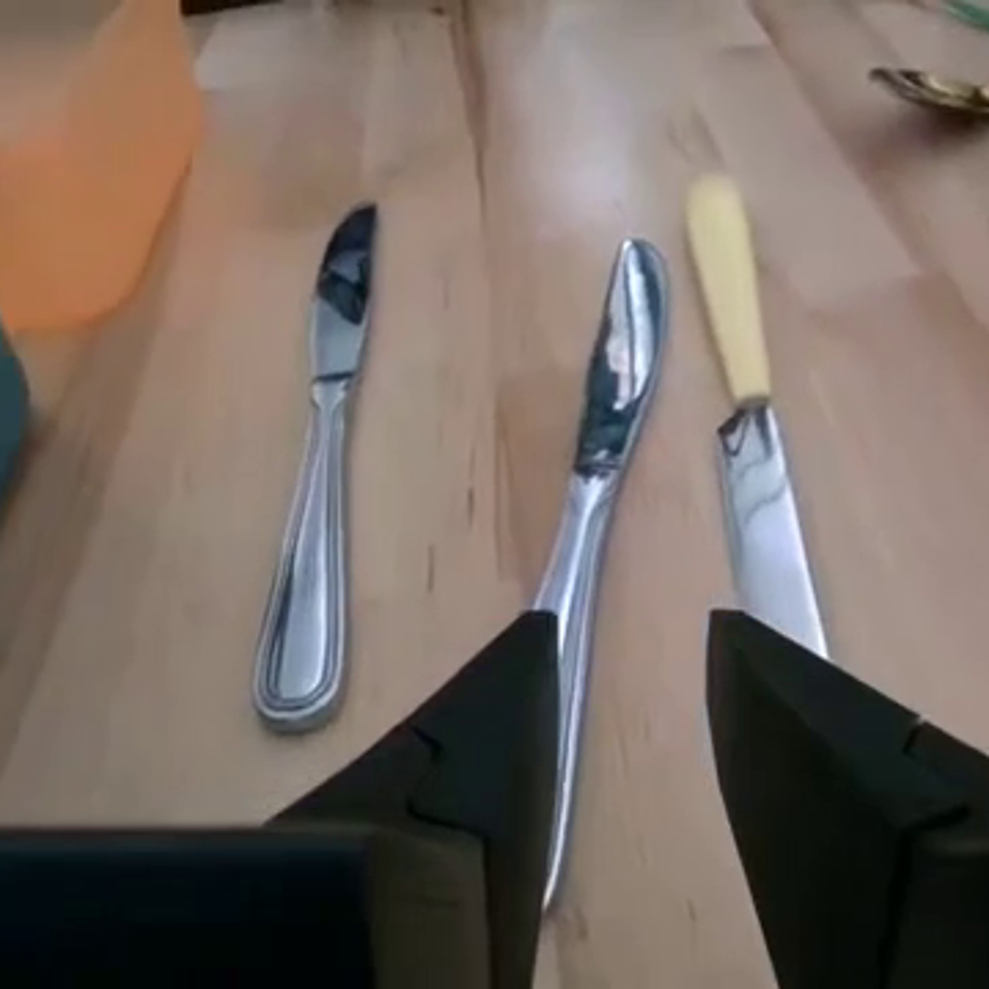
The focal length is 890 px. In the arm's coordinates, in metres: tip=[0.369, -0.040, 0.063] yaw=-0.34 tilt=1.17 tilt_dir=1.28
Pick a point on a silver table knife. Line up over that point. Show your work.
Silver table knife: at (770, 561)
Spot straight below the gripper: (655, 896)
Offset right in the image ≈ 0.031 m
Offset up in the image ≈ 0.071 m
Image right, in the arm's axes = (cos(yaw), sin(yaw)) = (cos(-0.34), sin(-0.34)) = (0.943, -0.333)
Image up, in the arm's axes = (-sin(yaw), cos(yaw)) = (0.333, 0.943)
Move = offset right × image right + offset up × image up = 0.031 × (0.943, -0.333) + 0.071 × (0.333, 0.943) = (0.053, 0.057) m
Target = tip + move = (0.369, -0.040) + (0.053, 0.057) = (0.422, 0.017) m
Distance to move = √(0.053² + 0.057²) = 0.078 m
Lined up to begin with (within 0.02 m)? 0.078 ≥ 0.02, so no
